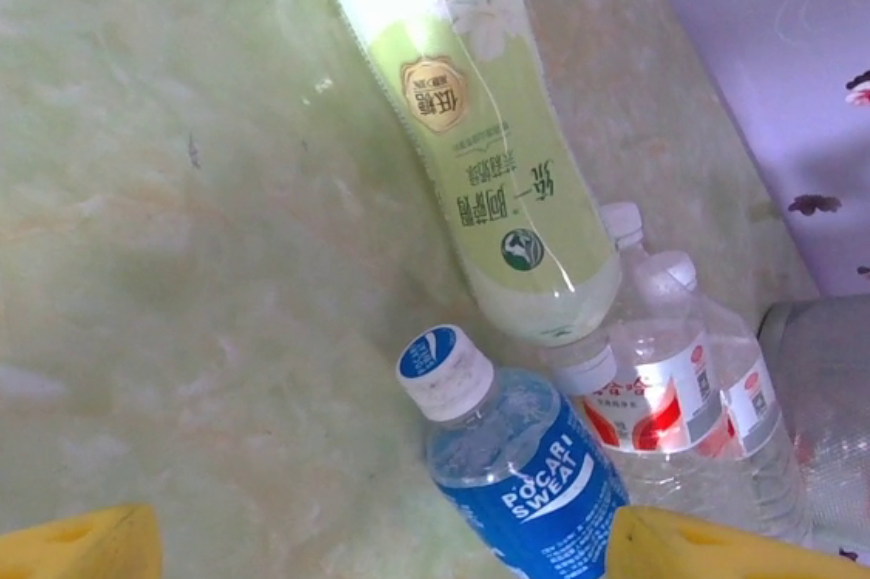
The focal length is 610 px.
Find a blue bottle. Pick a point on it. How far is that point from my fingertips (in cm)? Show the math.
Where the fingertips would meet: pixel (382, 498), depth ≈ 9.5 cm
Blue bottle: pixel (515, 473), depth ≈ 21.3 cm
Ahead = object depth - fingertip depth = 21.3 - 9.5 = 11.8 cm
Right of the fingertips ≈ 4.8 cm
Down from the fingertips ≈ 2.8 cm
Straight-line distance = sqrt(ahead^2 + right^2 + down^2) = sqrt(11.8^2 + 4.8^2 + 2.8^2) = 13.0 cm
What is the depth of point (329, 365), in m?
0.23
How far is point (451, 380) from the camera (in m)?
0.21
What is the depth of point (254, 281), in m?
0.21
